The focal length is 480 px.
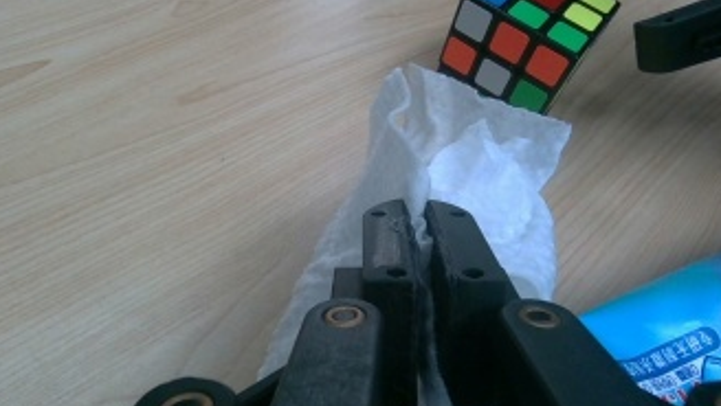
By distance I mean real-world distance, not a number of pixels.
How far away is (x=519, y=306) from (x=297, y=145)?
16.0 centimetres

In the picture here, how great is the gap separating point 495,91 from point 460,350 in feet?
0.558

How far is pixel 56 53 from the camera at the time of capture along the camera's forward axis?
227 mm

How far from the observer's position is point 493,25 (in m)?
0.204

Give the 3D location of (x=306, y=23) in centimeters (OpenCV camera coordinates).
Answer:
(-2.9, -9.8, 26.6)

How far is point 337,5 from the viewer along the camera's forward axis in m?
0.278

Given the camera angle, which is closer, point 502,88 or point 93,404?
point 93,404

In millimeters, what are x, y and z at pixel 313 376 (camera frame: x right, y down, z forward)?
(-6, 22, 59)

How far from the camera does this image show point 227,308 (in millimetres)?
171

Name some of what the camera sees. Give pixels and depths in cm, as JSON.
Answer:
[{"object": "wipe", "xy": [475, 172], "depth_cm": 13.0}]

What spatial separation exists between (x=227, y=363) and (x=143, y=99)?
12.8 cm

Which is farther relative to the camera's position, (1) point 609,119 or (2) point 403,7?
(2) point 403,7

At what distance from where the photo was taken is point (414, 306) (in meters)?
0.079

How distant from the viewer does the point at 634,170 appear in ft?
0.790

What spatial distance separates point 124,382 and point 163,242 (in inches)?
2.06

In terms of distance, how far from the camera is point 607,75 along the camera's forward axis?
0.920 ft

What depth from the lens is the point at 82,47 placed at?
23.2 cm

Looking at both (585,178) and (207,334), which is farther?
(585,178)
